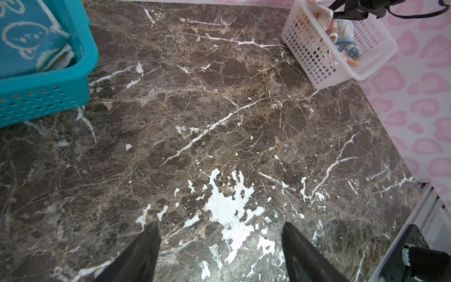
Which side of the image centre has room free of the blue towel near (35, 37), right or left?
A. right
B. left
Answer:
A
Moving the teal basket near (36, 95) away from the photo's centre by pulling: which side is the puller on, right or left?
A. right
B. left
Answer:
B
